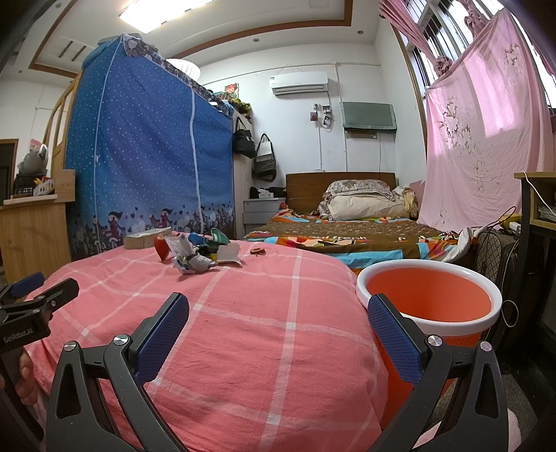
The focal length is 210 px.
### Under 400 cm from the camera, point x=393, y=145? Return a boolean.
true

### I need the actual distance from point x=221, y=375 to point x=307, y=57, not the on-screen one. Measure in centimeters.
358 cm

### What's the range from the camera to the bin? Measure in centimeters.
36 cm

